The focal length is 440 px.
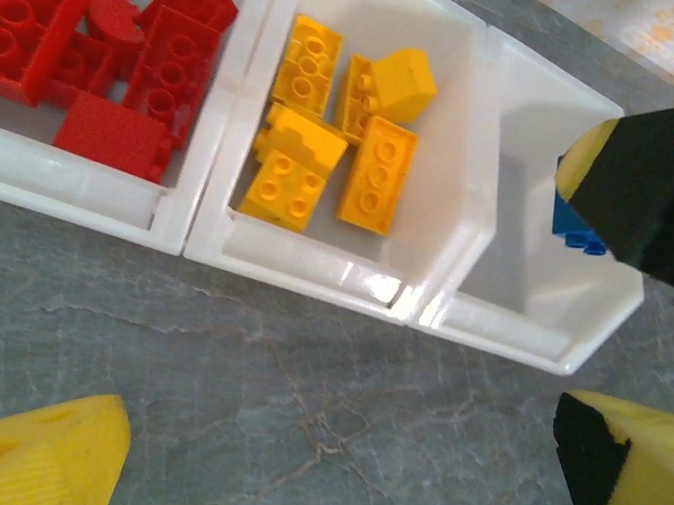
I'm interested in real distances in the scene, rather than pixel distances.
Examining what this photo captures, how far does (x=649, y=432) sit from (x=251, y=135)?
5.98 inches

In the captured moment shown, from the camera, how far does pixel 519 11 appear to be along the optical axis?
438mm

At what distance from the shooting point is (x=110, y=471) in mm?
88

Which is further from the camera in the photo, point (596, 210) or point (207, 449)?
point (207, 449)

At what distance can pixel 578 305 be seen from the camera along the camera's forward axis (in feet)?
0.889

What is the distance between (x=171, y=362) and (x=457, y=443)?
0.170m

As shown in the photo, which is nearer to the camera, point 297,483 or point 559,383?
point 297,483

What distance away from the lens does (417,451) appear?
245 mm

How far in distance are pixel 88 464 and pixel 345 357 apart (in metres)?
0.171

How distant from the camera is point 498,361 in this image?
0.948ft

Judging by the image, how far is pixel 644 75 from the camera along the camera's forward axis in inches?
20.22

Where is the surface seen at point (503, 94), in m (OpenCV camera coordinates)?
(0.113, -0.107, 0.294)

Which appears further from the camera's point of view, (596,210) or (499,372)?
(499,372)

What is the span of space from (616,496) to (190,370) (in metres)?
0.179

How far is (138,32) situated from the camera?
213 mm

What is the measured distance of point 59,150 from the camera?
0.169m

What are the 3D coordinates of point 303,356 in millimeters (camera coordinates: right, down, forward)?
(-18, 56, 234)
